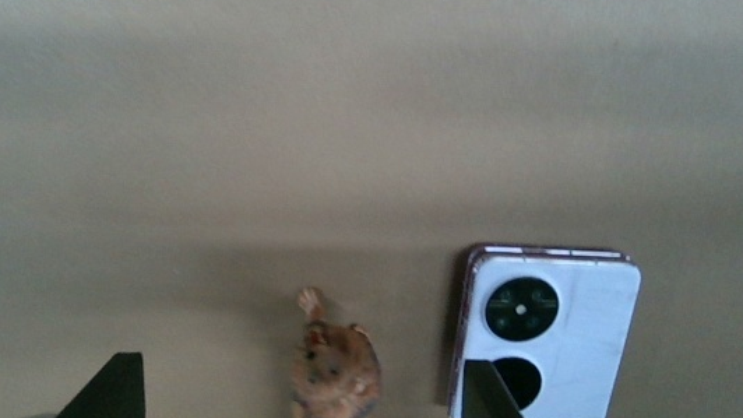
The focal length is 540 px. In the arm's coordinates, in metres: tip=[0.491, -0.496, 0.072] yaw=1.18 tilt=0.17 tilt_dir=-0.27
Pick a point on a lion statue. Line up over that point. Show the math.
Lion statue: at (334, 404)
Where the gripper would land: (305, 364)
Gap right in the picture ≈ 0.008 m
Gap up in the picture ≈ -0.013 m
Picture right, in the arm's axes = (cos(yaw), sin(yaw)) = (cos(1.18), sin(1.18)) = (0.381, 0.925)
Picture up, in the arm's axes = (-sin(yaw), cos(yaw)) = (-0.925, 0.381)
Move = gap right × picture right + gap up × picture up = 0.008 × (0.381, 0.925) + (-0.013) × (-0.925, 0.381) = (0.015, 0.002) m
New position = tip + move = (0.491, -0.496) + (0.015, 0.002) = (0.506, -0.494) m
Length of the move = √(0.015² + 0.002²) = 0.015 m
Lined up already (within 0.02 m)? 0.015 < 0.02, so yes
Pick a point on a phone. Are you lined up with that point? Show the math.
Phone: at (545, 336)
Where the gripper would land: (305, 364)
Gap right in the picture ≈ 0.101 m
Gap up in the picture ≈ -0.021 m, after correcting for the viewing angle (in raw pixels, the point is above the landing spot)
Picture right, in the arm's axes = (cos(yaw), sin(yaw)) = (cos(1.18), sin(1.18)) = (0.381, 0.925)
Picture up, in the arm's axes = (-sin(yaw), cos(yaw)) = (-0.925, 0.381)
Move = gap right × picture right + gap up × picture up = 0.101 × (0.381, 0.925) + (-0.021) × (-0.925, 0.381) = (0.058, 0.085) m
New position = tip + move = (0.491, -0.496) + (0.058, 0.085) = (0.549, -0.411) m
Length of the move = √(0.058² + 0.085²) = 0.103 m
Lined up (within 0.02 m)? 0.103 ≥ 0.02, so no
